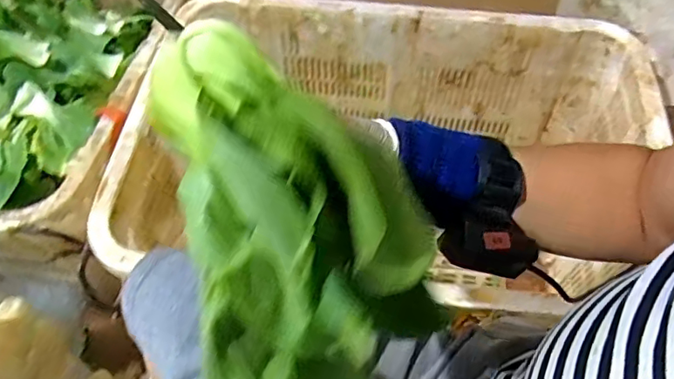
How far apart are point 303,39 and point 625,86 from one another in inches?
18.90

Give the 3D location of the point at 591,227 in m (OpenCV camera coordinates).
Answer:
(0.188, 0.028, 0.395)

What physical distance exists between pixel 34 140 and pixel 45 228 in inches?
9.76

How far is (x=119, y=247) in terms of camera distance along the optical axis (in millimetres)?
599

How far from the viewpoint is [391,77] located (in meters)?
0.923

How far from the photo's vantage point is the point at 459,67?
881 mm

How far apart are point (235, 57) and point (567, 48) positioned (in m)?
0.679

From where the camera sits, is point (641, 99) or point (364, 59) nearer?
point (641, 99)

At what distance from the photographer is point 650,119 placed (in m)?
0.712

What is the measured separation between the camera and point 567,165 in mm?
404

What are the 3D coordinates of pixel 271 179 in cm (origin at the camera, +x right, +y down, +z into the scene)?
(-2.9, -0.5, 24.9)

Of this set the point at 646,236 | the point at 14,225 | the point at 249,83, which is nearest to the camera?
the point at 249,83

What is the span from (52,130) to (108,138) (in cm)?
20.6

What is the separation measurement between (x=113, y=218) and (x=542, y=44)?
0.651 metres

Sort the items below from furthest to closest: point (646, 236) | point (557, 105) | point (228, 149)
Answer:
point (557, 105), point (646, 236), point (228, 149)

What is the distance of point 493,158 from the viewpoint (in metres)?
0.400

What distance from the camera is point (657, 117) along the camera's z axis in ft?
2.302

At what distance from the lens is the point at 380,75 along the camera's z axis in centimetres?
92.4

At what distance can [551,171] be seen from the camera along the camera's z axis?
40.7cm

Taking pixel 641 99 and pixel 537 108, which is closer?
pixel 641 99

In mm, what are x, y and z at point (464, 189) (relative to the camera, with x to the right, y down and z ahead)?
(91, 0, 388)

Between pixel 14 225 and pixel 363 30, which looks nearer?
pixel 14 225

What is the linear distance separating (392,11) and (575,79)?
31.2 centimetres
